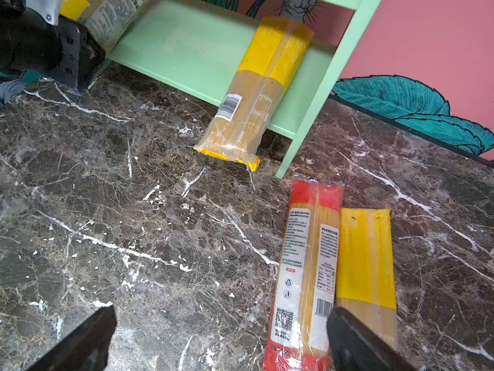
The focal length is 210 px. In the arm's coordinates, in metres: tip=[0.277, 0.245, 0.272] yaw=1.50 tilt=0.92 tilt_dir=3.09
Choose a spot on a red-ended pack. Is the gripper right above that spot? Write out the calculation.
Red-ended pack: pixel (297, 353)
Spot straight below the gripper: (221, 310)
Offset right in the image ≈ 0.101 m
Offset up in the image ≈ -0.049 m
Image right, in the arm's axes = (cos(yaw), sin(yaw)) = (cos(1.50), sin(1.50)) = (0.071, 0.997)
Image up, in the arm's axes = (-sin(yaw), cos(yaw)) = (-0.997, 0.071)
Move = offset right × image right + offset up × image up = 0.101 × (0.071, 0.997) + (-0.049) × (-0.997, 0.071) = (0.056, 0.097) m
Target = tip + move = (0.277, 0.245) + (0.056, 0.097) = (0.333, 0.342) m
Length of the move = √(0.056² + 0.097²) = 0.112 m
Lined up (within 0.02 m)? 0.112 ≥ 0.02, so no
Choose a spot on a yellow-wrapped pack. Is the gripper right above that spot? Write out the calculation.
Yellow-wrapped pack: pixel (230, 141)
Spot straight below the gripper: (221, 310)
Offset right in the image ≈ 0.012 m
Offset up in the image ≈ 0.167 m
Image right, in the arm's axes = (cos(yaw), sin(yaw)) = (cos(1.50), sin(1.50)) = (0.071, 0.997)
Image up, in the arm's axes = (-sin(yaw), cos(yaw)) = (-0.997, 0.071)
Move = offset right × image right + offset up × image up = 0.012 × (0.071, 0.997) + 0.167 × (-0.997, 0.071) = (-0.166, 0.024) m
Target = tip + move = (0.277, 0.245) + (-0.166, 0.024) = (0.111, 0.269) m
Length of the move = √((-0.166)² + 0.024²) = 0.168 m
Lined up (within 0.02 m)? 0.168 ≥ 0.02, so no
